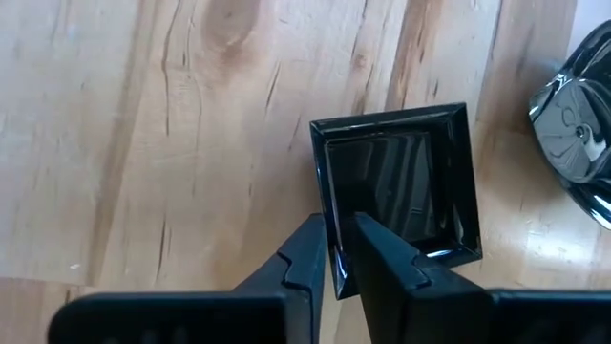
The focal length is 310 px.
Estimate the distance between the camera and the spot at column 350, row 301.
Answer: Depth: 12.8cm.
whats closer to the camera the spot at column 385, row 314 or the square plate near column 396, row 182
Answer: The spot at column 385, row 314 is nearer the lens.
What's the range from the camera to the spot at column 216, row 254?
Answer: It's about 11.4cm away.
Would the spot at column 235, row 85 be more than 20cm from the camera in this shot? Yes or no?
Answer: No.
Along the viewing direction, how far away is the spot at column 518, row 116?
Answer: I'd estimate 14.5cm.
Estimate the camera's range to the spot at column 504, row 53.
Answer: Somewhere near 14.1cm.
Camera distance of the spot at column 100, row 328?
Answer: Maybe 3.5cm.
